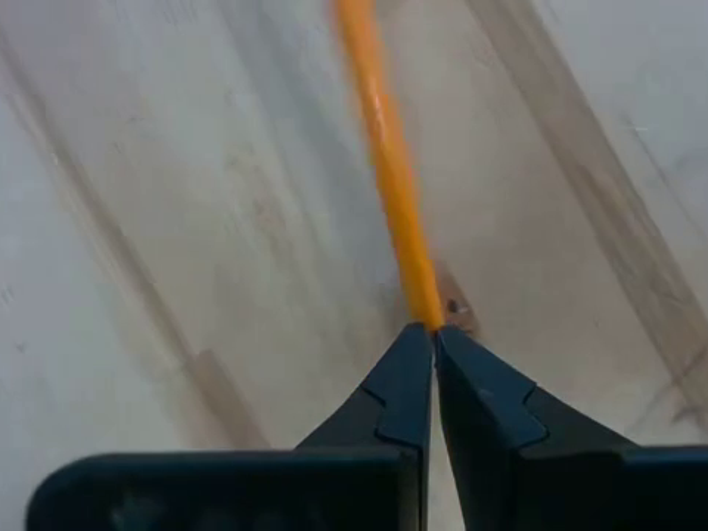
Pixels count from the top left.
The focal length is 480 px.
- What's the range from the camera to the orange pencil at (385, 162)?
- 108 mm.
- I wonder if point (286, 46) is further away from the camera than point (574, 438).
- Yes.
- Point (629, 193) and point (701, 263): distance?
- 21 mm.
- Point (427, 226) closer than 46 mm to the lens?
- No.
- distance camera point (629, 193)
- 98 mm.
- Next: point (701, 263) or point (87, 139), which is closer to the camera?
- Point (701, 263).
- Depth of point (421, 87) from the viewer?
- 108 mm.
